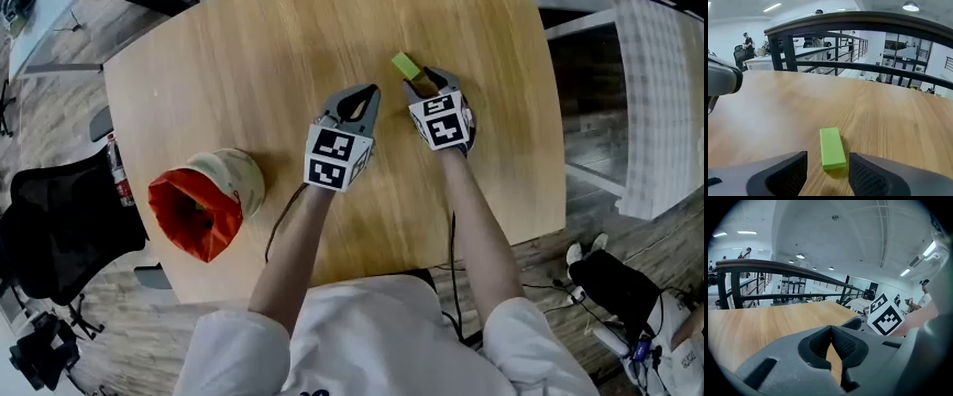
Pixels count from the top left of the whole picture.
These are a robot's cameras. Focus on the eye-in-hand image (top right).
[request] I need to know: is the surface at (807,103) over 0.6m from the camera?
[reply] Nope.
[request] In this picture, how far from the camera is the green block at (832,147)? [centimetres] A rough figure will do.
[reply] Maybe 13cm.
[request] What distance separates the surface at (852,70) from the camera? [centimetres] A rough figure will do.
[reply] Roughly 282cm from the viewpoint.
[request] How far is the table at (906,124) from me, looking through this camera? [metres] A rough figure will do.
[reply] About 0.18m.
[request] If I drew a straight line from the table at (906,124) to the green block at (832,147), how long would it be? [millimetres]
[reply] Best guess: 161mm.
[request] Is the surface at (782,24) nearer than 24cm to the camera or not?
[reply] Nope.
